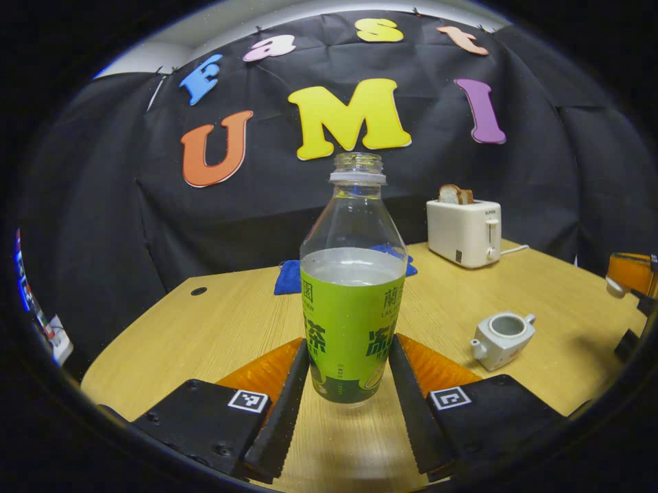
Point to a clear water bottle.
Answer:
(353, 301)

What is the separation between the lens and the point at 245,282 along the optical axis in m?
0.554

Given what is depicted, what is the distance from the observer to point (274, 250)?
0.645 metres

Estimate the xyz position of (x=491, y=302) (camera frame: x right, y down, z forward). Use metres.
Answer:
(0.272, 0.109, 0.280)

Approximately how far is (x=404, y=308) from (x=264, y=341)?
23.7 cm

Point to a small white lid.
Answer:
(612, 287)

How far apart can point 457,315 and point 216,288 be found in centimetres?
56.8

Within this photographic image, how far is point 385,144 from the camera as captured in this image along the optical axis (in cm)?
54.5

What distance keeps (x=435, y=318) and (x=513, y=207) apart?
1.838 feet

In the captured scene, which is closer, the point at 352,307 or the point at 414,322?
the point at 352,307

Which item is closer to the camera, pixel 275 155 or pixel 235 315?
pixel 235 315

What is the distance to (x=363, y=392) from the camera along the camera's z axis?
0.382 ft

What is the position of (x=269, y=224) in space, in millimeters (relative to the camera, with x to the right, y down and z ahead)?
(-177, -74, 618)

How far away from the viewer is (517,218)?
505mm

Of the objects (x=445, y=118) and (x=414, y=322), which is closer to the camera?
(x=414, y=322)

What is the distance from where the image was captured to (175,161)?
0.569 metres

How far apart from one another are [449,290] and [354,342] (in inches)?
13.14

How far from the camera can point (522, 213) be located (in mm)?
488

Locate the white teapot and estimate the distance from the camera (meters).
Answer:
[502, 337], 0.148 meters

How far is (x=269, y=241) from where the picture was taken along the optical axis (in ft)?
2.085
